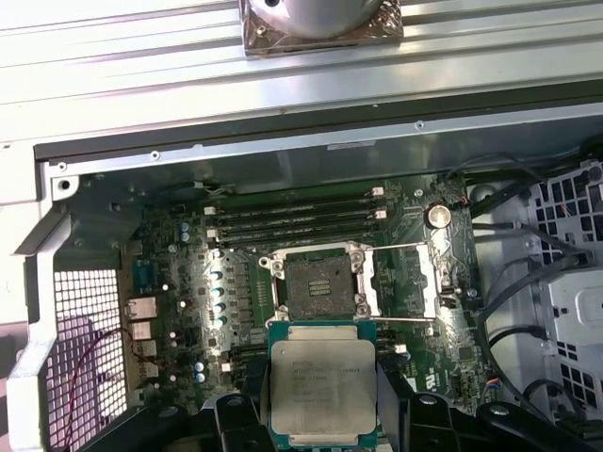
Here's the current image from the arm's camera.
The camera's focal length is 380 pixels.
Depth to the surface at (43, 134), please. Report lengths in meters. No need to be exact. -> 0.37m
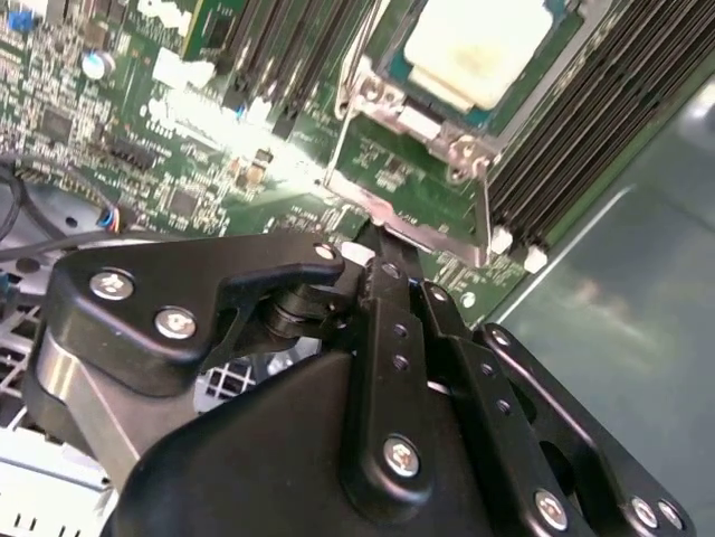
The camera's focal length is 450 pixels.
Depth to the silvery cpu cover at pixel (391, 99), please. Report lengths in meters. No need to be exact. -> 0.17m
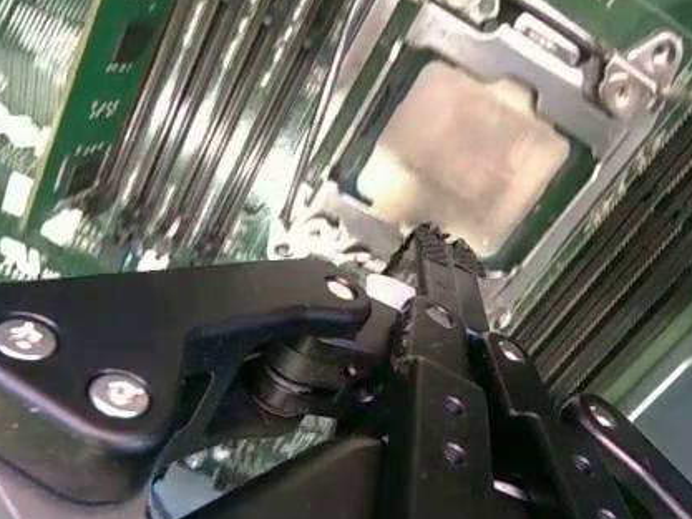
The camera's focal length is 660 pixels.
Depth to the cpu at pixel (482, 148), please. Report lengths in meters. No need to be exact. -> 0.16m
